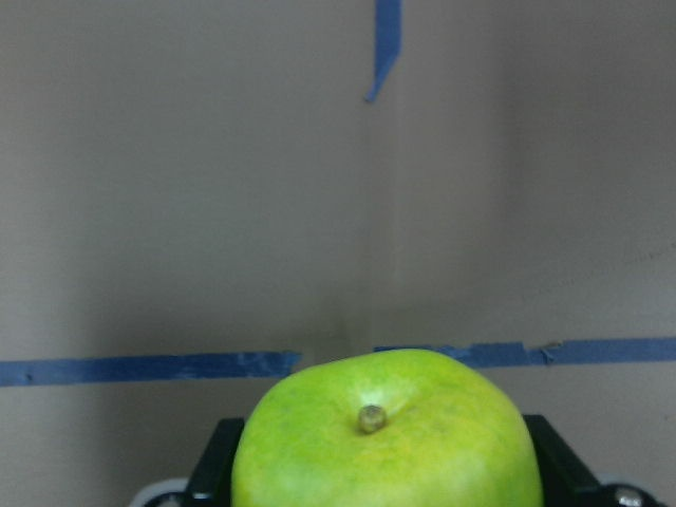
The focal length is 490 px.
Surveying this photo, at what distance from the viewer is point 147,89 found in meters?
0.18

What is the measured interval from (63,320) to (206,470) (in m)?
0.10

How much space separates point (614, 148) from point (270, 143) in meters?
0.13

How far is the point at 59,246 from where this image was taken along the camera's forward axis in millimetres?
182

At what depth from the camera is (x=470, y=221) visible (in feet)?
0.61

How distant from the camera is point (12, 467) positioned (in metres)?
0.19

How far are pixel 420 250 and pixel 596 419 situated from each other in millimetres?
99

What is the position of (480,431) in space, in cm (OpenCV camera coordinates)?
(3.4, 4.3, 11.9)

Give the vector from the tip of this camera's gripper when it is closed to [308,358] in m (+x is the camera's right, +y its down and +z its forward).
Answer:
(-0.025, -0.018, 0.029)

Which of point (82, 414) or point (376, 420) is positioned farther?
point (82, 414)

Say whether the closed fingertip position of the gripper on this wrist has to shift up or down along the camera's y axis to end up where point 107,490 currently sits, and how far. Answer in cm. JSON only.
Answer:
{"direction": "down", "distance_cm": 3.4}

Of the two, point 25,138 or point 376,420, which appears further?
point 25,138

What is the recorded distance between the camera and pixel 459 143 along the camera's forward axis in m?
0.18

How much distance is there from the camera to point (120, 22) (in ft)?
0.58

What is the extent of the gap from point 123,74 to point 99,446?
14.1 centimetres

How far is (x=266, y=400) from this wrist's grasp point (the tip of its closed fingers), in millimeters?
45

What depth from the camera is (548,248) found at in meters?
0.19

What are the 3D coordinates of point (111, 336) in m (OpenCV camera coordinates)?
(-0.087, 0.031, 0.186)

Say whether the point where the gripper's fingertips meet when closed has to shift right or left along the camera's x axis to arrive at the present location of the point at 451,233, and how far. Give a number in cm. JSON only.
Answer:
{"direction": "right", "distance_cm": 3.0}

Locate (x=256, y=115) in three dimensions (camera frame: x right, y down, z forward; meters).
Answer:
(-0.031, -0.052, 0.181)

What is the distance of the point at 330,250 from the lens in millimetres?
186

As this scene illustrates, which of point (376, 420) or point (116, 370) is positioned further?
point (116, 370)

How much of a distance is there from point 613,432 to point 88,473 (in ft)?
0.68

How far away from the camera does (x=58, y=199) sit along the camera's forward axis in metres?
0.18

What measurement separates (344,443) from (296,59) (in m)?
0.13
